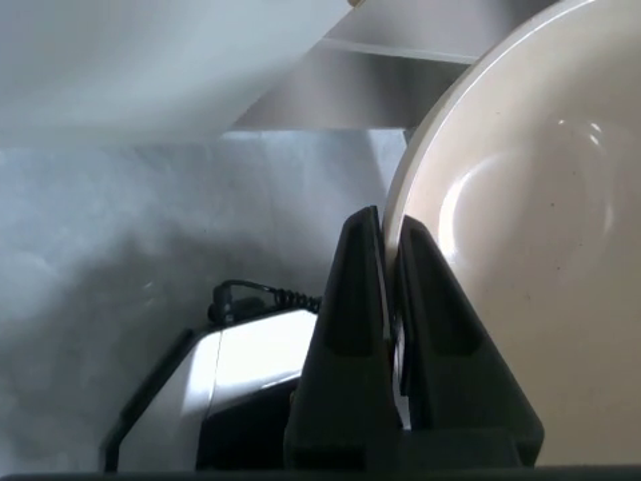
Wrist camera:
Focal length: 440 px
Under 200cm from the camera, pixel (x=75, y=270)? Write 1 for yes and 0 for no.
1
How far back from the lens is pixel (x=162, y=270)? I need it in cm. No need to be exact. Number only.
74
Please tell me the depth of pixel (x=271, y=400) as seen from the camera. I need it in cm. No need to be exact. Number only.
57
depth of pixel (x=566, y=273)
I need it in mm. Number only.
162
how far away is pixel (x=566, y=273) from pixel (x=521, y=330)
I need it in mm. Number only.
29
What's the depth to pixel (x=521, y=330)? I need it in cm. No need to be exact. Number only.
16
